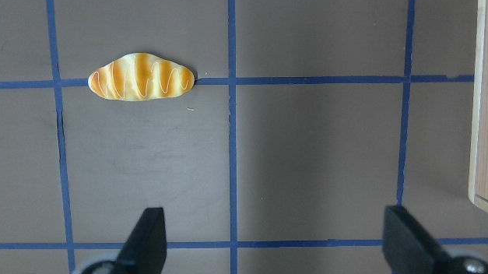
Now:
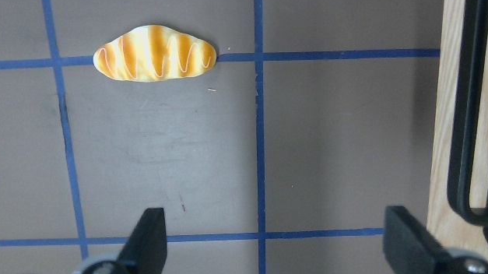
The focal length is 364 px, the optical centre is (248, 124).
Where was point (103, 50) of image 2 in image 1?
[96, 73]
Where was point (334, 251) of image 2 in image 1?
[302, 262]
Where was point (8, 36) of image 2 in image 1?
[18, 60]
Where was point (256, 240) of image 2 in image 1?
[228, 249]
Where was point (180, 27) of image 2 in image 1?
[163, 55]
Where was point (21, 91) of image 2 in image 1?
[25, 107]
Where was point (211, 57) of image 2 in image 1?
[189, 81]
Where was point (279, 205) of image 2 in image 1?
[250, 216]
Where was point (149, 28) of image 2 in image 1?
[136, 55]
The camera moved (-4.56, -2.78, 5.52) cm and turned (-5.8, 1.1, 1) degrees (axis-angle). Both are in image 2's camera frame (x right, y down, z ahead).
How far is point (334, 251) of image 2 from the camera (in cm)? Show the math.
Same point in image 1: (302, 262)
Lens distortion: small
Corrected for the turn = (302, 262) rotated by (5.8, -1.1, -1) degrees = (295, 220)
Disparity in x = 295 - 334 = -39 px
Pixels from centre = 295 - 248 = 47 px
Depth = (focal length × move right - pixels from centre × move ahead) / disparity = (364 × (-4.56) - 47 × 5.52) / (-39) = (-1659.84 - 259.44) / (-39) = -1919.28 / (-39) = 49.2 cm
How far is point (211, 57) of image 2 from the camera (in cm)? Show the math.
Same point in image 1: (189, 81)
Lens distortion: small
Corrected for the turn = (189, 81) rotated by (5.8, -1.1, -1) degrees = (180, 44)
Disparity in x = 180 - 211 = -31 px
Pixels from centre = 180 - 248 = -68 px
Depth = (focal length × move right - pixels from centre × move ahead) / disparity = (364 × (-4.56) - (-68) × 5.52) / (-31) = (-1659.84 - (-375.36)) / (-31) = -1284.48 / (-31) = 41.4 cm
